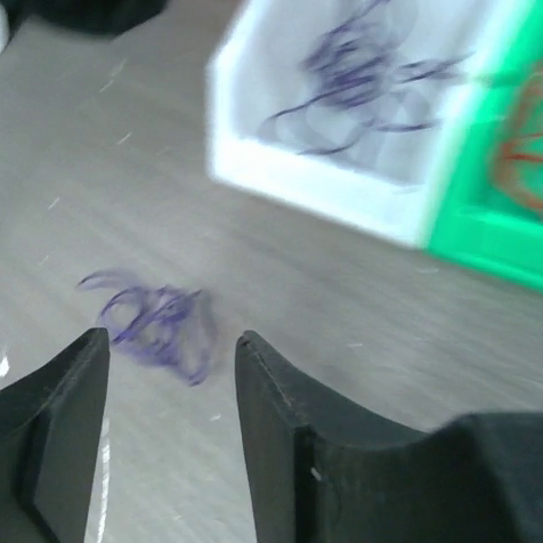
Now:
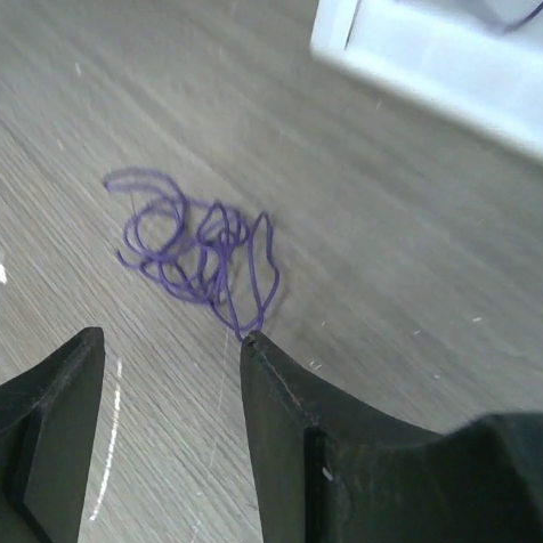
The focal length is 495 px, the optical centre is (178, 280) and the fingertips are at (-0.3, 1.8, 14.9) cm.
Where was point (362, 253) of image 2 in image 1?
[273, 310]
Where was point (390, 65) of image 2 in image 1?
[265, 183]
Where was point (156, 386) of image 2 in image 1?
[135, 436]
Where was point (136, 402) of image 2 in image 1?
[121, 452]
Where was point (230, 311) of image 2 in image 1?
[184, 367]
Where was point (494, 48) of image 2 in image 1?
[317, 167]
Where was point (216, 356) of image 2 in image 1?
[178, 405]
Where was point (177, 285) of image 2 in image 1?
[142, 354]
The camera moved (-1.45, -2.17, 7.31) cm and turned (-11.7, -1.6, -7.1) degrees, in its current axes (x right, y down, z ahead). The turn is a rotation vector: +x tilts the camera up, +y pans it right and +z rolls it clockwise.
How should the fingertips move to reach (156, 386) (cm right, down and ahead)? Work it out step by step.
Match in image 1: (135, 436)
Lens distortion: small
With the camera's turn undone = (135, 436) rotated by (11.7, 1.6, 7.1) degrees = (138, 325)
Disparity in y = 325 − 386 = -61 px
Pixels from centre = 325 − 280 = 45 px
Depth = (focal length × move down − pixels from centre × move ahead) / disparity = (495 × (-2.17) − 45 × 7.31) / (-61) = (-1074.15 − 328.95) / (-61) = -1403.1 / (-61) = 23.0 cm
Right of the camera = (x − centre x) × depth / focal length = (156 − 178) × 23.0 / 495 = -1.0 cm
Down from the camera = (y − centre y) × depth / focal length = (386 − 280) × 23.0 / 495 = 4.9 cm
From the fingertips = (right, down, depth) − fingertips = (-1.0, 4.9, 23.0) − (-0.3, 1.8, 14.9) = (-0.7, 3.1, 8.1) cm
Between the fingers? no
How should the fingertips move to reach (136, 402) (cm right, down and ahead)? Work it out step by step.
Match in image 1: (121, 452)
Lens distortion: small
With the camera's turn undone = (121, 452) rotated by (11.7, 1.6, 7.1) degrees = (124, 338)
Disparity in y = 338 − 402 = -64 px
Pixels from centre = 338 − 280 = 58 px
Depth = (focal length × move down − pixels from centre × move ahead) / disparity = (495 × (-2.17) − 58 × 7.31) / (-64) = (-1074.15 − 423.98) / (-64) = -1498.13 / (-64) = 23.4 cm
Right of the camera = (x − centre x) × depth / focal length = (136 − 178) × 23.4 / 495 = -2.0 cm
Down from the camera = (y − centre y) × depth / focal length = (402 − 280) × 23.4 / 495 = 5.8 cm
From the fingertips = (right, down, depth) − fingertips = (-2.0, 5.8, 23.4) − (-0.3, 1.8, 14.9) = (-1.7, 4.0, 8.5) cm
Between the fingers? no
